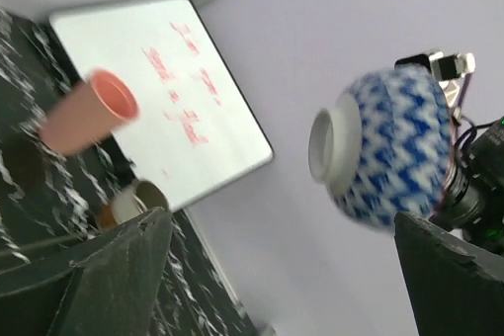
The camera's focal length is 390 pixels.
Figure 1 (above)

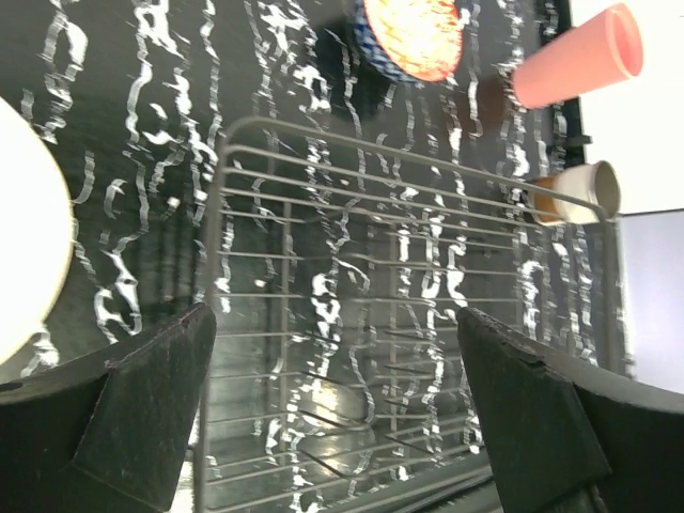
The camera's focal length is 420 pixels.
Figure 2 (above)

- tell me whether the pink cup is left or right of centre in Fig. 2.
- right
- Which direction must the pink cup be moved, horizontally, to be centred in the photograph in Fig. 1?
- right
